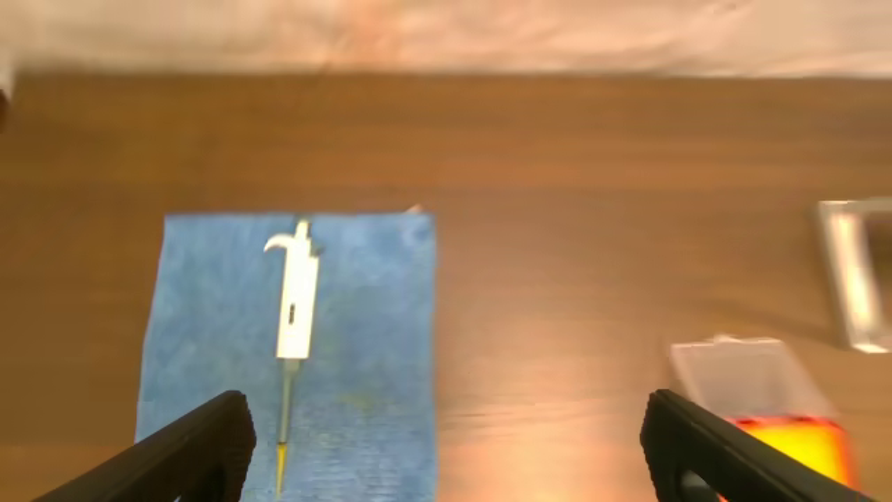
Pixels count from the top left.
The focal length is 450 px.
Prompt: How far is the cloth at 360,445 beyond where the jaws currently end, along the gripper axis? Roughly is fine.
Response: Approximately 24 centimeters.

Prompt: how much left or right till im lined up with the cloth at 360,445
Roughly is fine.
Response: Left by 9 centimeters.

